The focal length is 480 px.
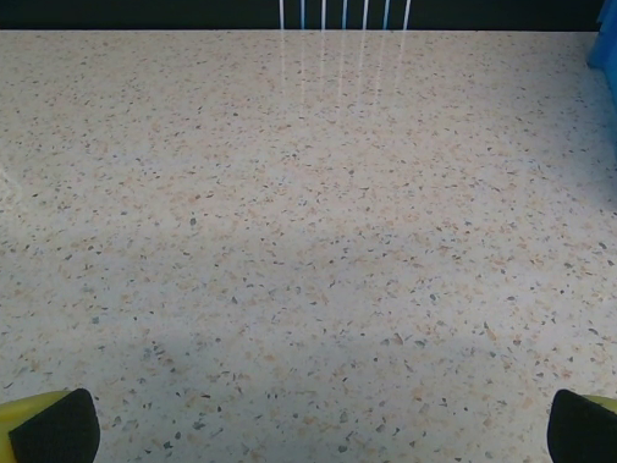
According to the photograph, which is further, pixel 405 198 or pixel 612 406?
pixel 405 198

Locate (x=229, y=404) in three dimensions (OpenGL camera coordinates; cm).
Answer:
(-3.0, -6.6, -17.9)

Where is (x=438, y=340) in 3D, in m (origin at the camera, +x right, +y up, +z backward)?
(0.055, -0.046, -0.200)

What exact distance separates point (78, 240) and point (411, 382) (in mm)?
176

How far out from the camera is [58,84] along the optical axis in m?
0.357

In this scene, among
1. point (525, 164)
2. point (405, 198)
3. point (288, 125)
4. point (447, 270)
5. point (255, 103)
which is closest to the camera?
point (447, 270)

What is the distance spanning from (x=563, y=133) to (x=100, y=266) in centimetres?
29.4

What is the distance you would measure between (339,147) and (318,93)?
2.71 inches

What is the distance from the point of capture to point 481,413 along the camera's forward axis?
0.177 meters

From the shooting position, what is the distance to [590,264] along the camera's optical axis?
230mm

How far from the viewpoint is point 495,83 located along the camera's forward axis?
36.1 centimetres

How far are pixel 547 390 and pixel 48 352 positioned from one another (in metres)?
0.203

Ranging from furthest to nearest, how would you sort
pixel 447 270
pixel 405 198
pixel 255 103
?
pixel 255 103
pixel 405 198
pixel 447 270

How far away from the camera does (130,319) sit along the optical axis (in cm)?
20.7

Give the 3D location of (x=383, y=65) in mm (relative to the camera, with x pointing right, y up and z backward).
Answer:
(60, 132, -381)

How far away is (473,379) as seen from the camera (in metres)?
0.187

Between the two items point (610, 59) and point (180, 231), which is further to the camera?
point (610, 59)

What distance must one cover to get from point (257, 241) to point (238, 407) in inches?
3.46

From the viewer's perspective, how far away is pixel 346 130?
0.315 metres

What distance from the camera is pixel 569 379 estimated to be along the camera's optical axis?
0.186 metres

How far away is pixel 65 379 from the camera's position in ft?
0.611

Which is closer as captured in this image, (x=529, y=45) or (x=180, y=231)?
(x=180, y=231)

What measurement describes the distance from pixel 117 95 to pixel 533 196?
0.287 m
